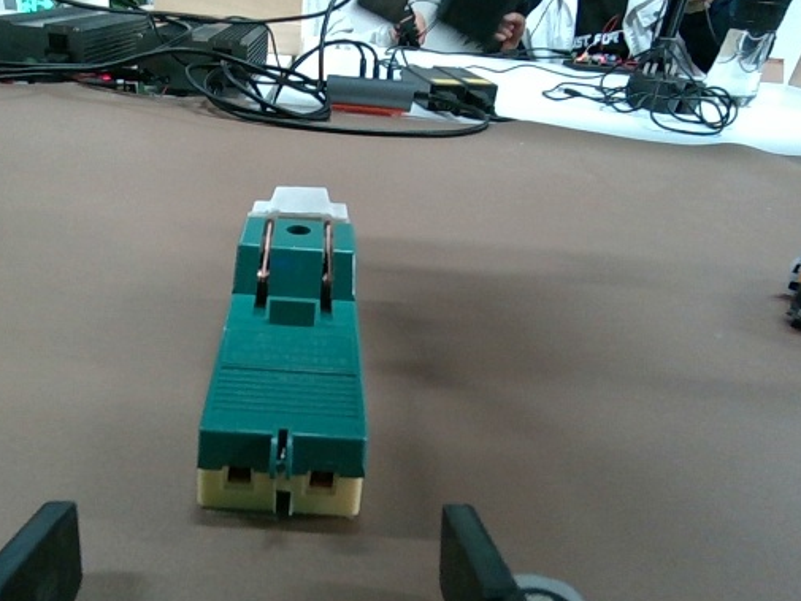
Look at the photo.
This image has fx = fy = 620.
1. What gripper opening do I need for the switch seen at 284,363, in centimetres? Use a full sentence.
The real width of the switch seen at 284,363 is roughly 4.2 cm.
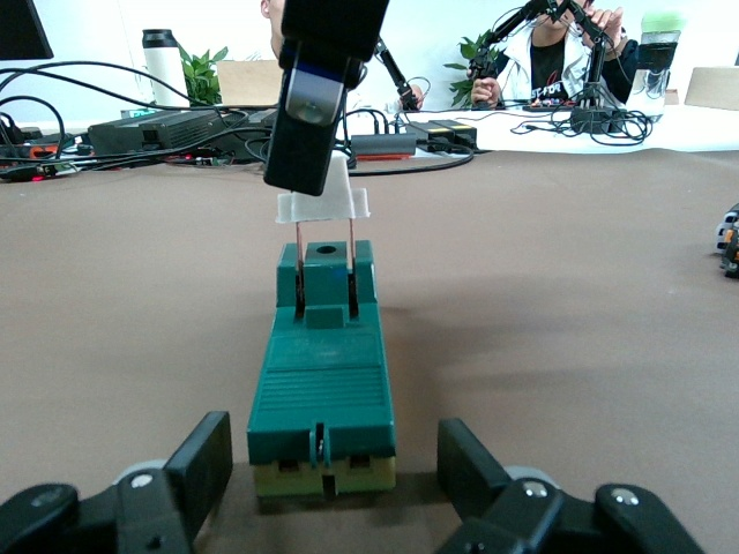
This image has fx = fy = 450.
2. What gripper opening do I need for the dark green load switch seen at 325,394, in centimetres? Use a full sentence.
The real width of the dark green load switch seen at 325,394 is roughly 4.3 cm.
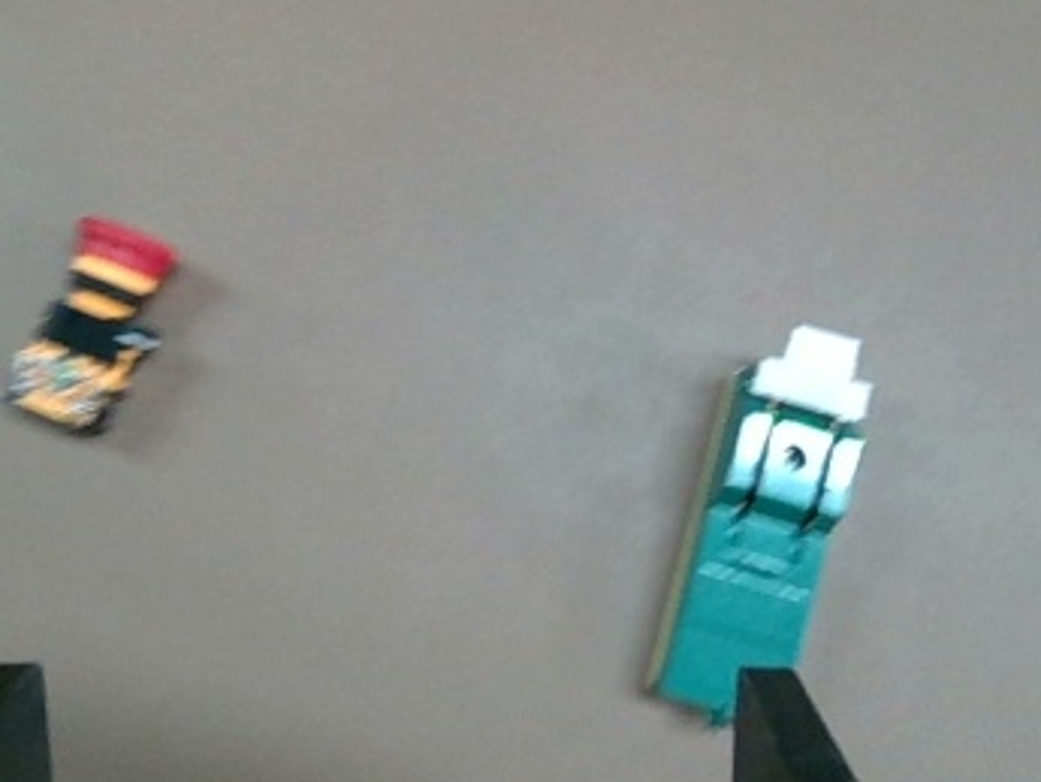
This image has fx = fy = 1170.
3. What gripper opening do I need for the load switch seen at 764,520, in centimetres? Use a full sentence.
The real width of the load switch seen at 764,520 is roughly 4.7 cm.
